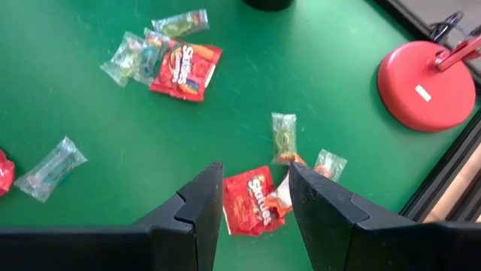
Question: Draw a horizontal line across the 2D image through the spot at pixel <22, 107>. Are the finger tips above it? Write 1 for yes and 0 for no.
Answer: 0

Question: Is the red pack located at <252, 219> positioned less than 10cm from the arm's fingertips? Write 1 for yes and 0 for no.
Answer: 0

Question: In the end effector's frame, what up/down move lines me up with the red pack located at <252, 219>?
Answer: down: 15.3cm

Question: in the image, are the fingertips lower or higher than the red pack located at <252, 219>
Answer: higher

